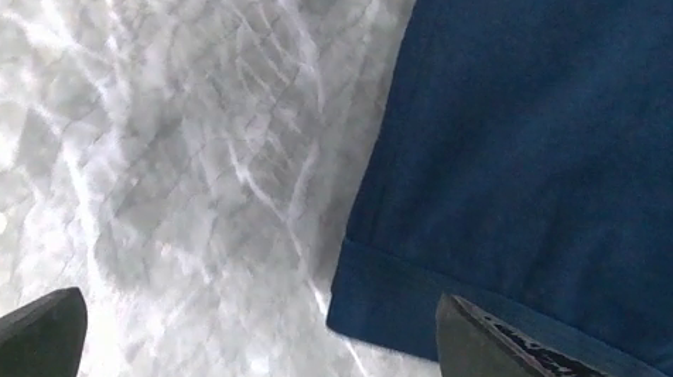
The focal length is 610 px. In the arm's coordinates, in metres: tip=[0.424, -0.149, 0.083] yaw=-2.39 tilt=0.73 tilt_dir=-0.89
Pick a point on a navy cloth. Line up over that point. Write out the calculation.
Navy cloth: at (624, 182)
Going straight down, the gripper lands at: (255, 254)
Offset right in the picture ≈ 0.129 m
Offset up in the picture ≈ 0.027 m
Picture right, in the arm's axes = (cos(yaw), sin(yaw)) = (cos(-2.39), sin(-2.39)) = (-0.731, -0.683)
Picture up, in the arm's axes = (-sin(yaw), cos(yaw)) = (0.683, -0.731)
Move = offset right · picture right + offset up · picture up = 0.129 · (-0.731, -0.683) + 0.027 · (0.683, -0.731) = (-0.076, -0.108) m
Target = tip + move = (0.424, -0.149) + (-0.076, -0.108) = (0.348, -0.257) m
Length of the move = √((-0.076)² + (-0.108)²) = 0.132 m
Lined up already (within 0.02 m)? 0.132 ≥ 0.02, so no
